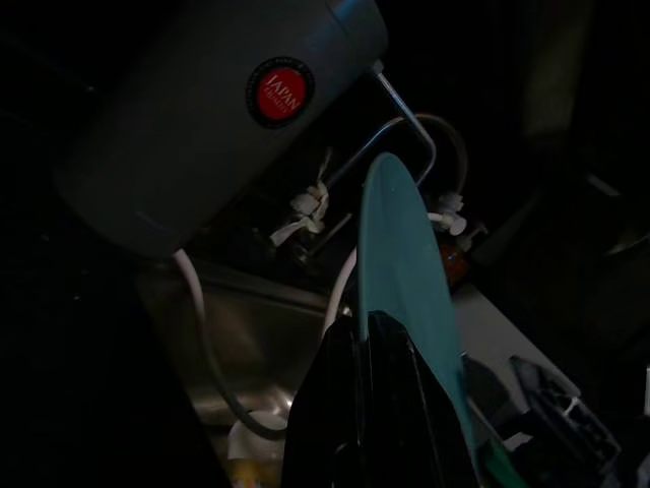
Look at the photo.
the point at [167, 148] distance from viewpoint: 26.9cm
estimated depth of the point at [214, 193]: 30.7cm
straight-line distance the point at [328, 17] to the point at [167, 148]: 13.2cm
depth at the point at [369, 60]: 30.7cm
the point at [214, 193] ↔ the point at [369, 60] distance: 15.1cm
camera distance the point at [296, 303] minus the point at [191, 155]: 29.9cm
